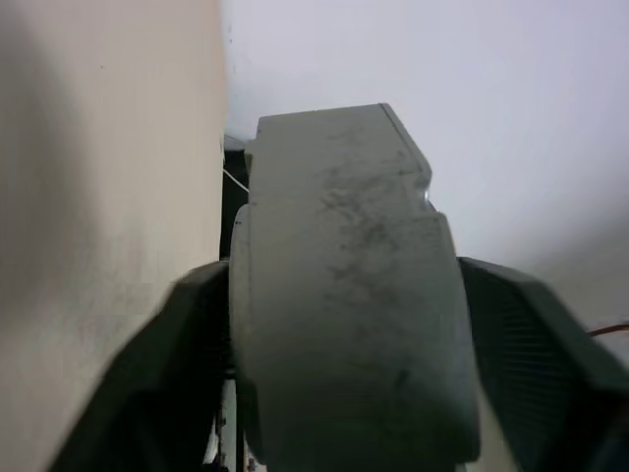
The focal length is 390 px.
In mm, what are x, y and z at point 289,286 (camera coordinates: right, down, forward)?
(-4, 9, 73)

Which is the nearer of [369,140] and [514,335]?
[514,335]

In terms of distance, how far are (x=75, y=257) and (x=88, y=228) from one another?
1.4 centimetres

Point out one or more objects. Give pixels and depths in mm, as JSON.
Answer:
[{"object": "drum", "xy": [344, 285], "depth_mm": 73}]

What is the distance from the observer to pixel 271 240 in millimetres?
77

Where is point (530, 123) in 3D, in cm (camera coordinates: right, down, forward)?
(46.7, -24.9, 82.4)

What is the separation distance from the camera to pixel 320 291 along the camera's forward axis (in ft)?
0.238

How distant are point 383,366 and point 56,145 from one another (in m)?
0.116

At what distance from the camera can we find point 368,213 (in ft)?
0.263

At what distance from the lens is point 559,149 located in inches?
34.19

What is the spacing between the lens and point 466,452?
0.064 metres

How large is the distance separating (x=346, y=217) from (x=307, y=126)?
0.037 metres

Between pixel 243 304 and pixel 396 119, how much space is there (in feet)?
0.218

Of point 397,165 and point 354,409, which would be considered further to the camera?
point 397,165

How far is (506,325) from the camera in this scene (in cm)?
7.7

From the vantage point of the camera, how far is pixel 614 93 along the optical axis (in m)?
0.804

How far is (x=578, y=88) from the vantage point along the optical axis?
2.600ft
